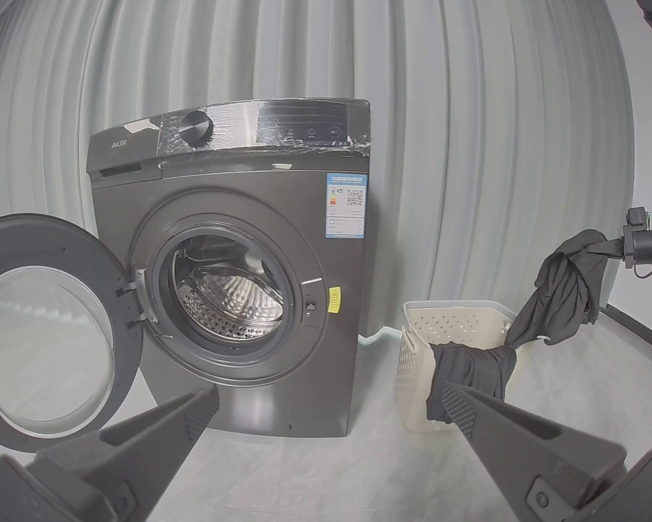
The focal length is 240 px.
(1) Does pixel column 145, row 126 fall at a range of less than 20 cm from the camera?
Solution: no
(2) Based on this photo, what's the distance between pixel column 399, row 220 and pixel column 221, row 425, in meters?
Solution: around 1.03 m
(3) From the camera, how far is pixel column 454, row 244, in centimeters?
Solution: around 101 cm
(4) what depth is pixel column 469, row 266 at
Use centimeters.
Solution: around 107 cm
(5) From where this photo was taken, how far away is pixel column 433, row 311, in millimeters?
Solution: around 743 mm
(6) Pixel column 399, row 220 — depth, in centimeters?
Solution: around 103 cm
